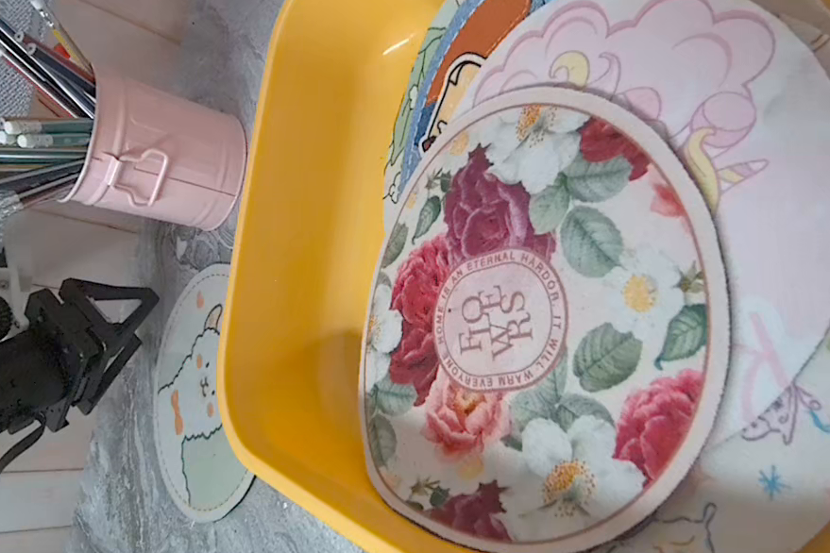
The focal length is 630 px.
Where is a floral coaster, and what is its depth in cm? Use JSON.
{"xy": [547, 313], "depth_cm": 25.1}
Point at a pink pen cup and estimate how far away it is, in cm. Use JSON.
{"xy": [169, 152], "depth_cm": 45.2}
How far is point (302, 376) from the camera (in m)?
0.361
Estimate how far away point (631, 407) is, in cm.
22.3
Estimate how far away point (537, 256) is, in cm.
25.9
